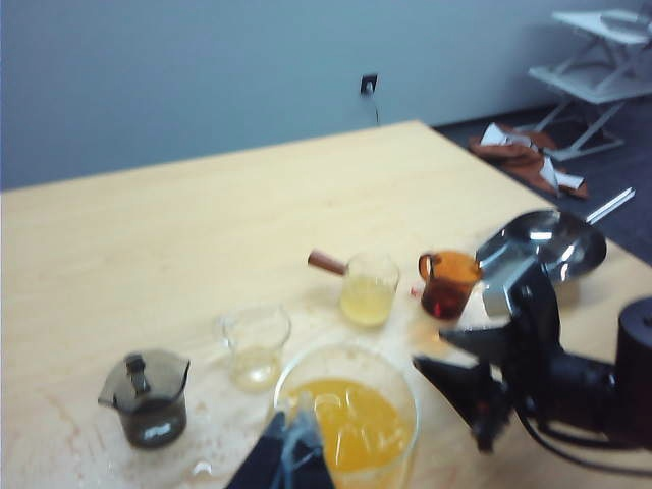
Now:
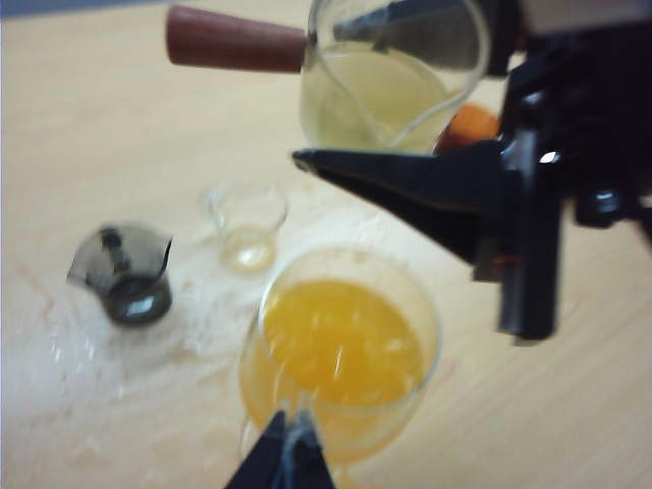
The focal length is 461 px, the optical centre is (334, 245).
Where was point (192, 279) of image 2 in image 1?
[204, 401]
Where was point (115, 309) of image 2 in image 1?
[136, 431]
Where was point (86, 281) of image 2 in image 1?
[113, 404]
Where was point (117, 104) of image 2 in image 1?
[141, 248]
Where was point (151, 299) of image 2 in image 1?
[168, 420]
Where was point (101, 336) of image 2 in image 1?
[121, 460]
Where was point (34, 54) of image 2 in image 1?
[70, 211]
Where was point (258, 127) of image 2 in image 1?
[263, 259]
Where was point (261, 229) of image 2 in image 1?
[267, 349]
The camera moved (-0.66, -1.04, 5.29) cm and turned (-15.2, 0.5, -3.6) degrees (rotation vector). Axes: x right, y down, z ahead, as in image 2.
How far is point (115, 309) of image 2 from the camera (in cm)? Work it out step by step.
In image 1: (136, 431)
Lens distortion: small
With the camera's turn undone = (136, 431) rotated by (15.2, -0.5, 3.6) degrees = (137, 288)
Disparity in x = 137 − 115 = 22 px
Pixels from centre = 137 − 334 = -197 px
Depth = (focal length × move right − pixels from centre × move ahead) / disparity = (461 × (-0.66) − (-197) × 5.29) / 22 = (-304.26 − (-1042.13)) / 22 = 737.87 / 22 = 33.5 cm
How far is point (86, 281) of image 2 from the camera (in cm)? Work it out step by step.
In image 1: (113, 404)
Lens distortion: small
With the camera's turn undone = (113, 404) rotated by (15.2, -0.5, 3.6) degrees = (114, 263)
Disparity in x = 114 − 86 = 28 px
Pixels from centre = 114 − 334 = -220 px
Depth = (focal length × move right − pixels from centre × move ahead) / disparity = (461 × (-0.66) − (-220) × 5.29) / 28 = (-304.26 − (-1163.8)) / 28 = 859.54 / 28 = 30.7 cm
